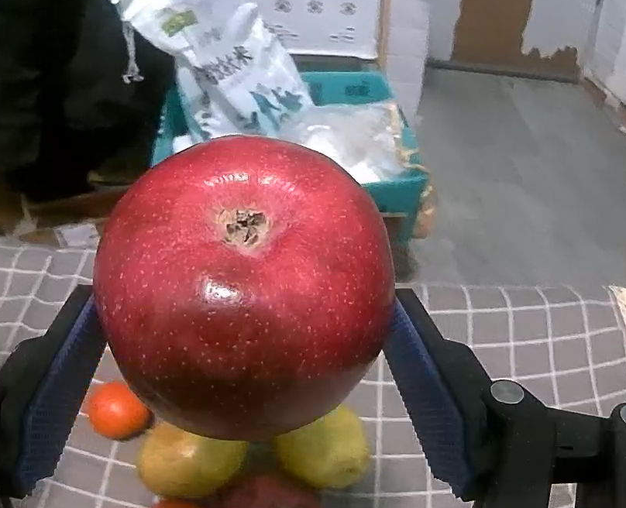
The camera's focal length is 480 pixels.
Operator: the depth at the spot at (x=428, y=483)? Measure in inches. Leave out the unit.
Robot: 13.3
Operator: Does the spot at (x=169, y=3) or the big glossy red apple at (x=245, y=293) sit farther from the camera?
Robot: spot at (x=169, y=3)
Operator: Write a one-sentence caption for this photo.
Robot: A gripper holds a shiny apple above a cloth with other fruit on it.
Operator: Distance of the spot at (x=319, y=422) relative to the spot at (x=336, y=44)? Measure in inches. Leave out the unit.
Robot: 25.1
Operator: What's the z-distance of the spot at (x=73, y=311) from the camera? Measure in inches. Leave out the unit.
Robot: 3.7
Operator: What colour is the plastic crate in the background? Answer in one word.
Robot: Teal
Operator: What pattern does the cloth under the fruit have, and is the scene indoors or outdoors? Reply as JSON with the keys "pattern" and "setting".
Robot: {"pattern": "grid", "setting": "indoors"}
